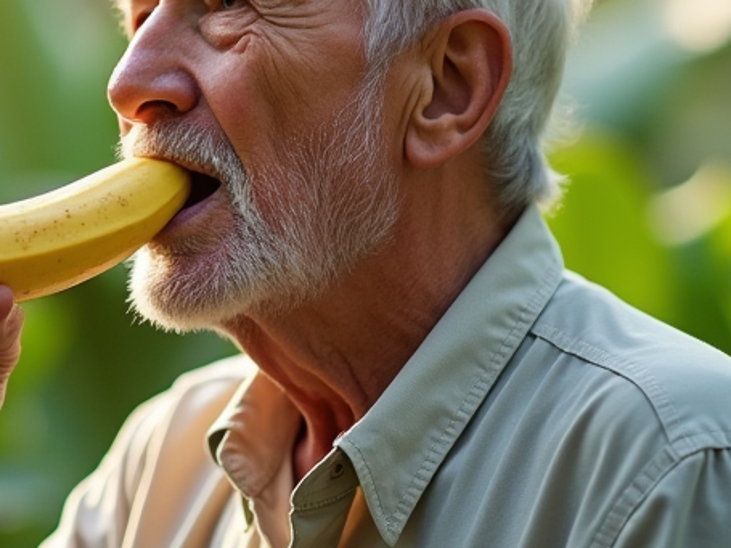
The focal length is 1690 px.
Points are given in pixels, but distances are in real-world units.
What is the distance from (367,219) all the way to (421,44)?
21 cm

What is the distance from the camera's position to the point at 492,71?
1.87 m

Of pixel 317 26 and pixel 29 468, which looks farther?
pixel 29 468

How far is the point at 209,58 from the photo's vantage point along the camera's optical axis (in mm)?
1809

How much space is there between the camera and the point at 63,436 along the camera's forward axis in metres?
3.97

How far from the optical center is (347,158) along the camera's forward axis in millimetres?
1796

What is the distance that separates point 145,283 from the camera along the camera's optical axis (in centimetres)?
182

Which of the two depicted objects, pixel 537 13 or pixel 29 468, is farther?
pixel 29 468

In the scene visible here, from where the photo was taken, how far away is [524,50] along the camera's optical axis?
1.93 m

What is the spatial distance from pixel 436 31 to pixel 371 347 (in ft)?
1.15

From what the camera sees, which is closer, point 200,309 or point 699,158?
point 200,309

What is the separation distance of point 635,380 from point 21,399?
8.03ft

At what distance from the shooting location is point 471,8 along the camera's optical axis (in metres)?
1.84

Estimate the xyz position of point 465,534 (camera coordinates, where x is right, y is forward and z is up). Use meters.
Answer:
(0.09, 1.60, -0.25)

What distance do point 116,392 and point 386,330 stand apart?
84.9 inches

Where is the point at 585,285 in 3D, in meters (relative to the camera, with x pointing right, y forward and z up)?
(0.24, 1.85, -0.01)

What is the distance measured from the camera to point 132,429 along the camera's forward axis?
6.85 ft

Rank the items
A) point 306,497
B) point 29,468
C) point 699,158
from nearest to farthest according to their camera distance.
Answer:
1. point 306,497
2. point 29,468
3. point 699,158

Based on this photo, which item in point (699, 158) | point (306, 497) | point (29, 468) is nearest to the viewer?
point (306, 497)

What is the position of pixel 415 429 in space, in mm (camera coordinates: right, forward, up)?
(49, 1668, -153)

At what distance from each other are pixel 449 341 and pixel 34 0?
2622 millimetres

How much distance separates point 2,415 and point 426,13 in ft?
7.19

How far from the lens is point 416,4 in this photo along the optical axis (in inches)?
72.1
